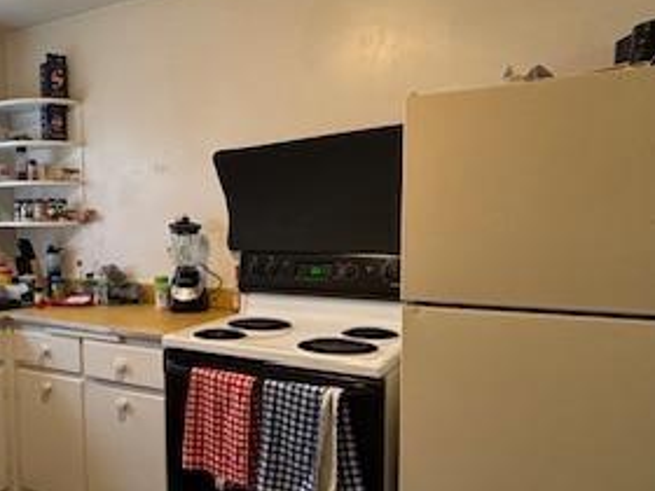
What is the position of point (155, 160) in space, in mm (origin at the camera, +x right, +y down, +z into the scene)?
(-839, -410, 2850)

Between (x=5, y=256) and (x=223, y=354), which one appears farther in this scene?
(x=5, y=256)

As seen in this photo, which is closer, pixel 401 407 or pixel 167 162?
pixel 401 407

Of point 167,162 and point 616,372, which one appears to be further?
point 167,162

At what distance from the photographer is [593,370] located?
1577mm

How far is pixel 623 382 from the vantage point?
1557 millimetres

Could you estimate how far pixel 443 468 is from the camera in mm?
1690

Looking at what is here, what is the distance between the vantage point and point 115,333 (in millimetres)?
2218

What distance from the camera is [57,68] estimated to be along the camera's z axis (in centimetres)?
295

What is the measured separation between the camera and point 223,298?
106 inches

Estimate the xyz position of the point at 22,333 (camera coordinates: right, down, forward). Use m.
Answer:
(-1.35, 0.39, 2.45)

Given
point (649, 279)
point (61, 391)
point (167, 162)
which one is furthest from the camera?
point (167, 162)

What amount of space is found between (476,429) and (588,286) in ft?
1.39

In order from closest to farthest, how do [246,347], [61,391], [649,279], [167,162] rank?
[649,279]
[246,347]
[61,391]
[167,162]

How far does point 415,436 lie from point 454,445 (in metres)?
0.10

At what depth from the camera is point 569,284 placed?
5.21 ft

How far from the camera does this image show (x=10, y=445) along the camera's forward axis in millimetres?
2484

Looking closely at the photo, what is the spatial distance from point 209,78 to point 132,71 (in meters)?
0.45

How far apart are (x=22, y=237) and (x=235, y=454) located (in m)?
2.13

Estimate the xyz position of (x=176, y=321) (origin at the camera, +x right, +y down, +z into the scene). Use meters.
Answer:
(-0.63, 0.31, 2.43)

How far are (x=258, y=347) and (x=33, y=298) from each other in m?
1.56

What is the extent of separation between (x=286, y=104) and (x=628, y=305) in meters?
1.52

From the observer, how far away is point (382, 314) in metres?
2.33
